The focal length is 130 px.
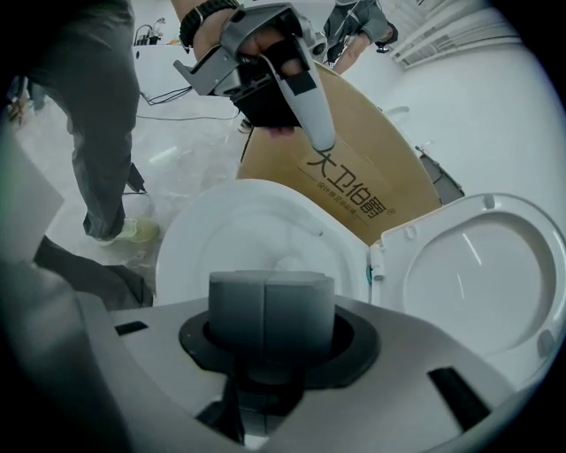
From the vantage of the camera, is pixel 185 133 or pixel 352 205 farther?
pixel 185 133

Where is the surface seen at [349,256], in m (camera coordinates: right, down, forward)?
(0.170, 0.079, 0.309)

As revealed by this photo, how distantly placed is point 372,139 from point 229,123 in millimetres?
1156

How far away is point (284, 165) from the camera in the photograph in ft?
1.503

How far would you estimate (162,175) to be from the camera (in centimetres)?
54.0

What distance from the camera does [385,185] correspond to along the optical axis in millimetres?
379

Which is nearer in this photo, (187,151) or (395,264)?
(395,264)

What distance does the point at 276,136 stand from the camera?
0.149 m

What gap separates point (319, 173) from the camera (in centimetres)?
44.0

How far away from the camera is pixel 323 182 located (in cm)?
45.8

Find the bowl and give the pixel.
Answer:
[220, 220]

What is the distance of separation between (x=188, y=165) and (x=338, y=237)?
83.0cm

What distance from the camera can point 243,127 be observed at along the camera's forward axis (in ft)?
3.240

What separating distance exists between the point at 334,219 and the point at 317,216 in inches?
2.34

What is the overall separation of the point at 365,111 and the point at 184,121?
119.7 centimetres

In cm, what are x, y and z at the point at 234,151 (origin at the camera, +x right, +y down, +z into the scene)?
(-32.3, -50.4, 83.2)

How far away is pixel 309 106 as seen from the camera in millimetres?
87

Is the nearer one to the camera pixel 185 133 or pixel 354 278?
pixel 354 278
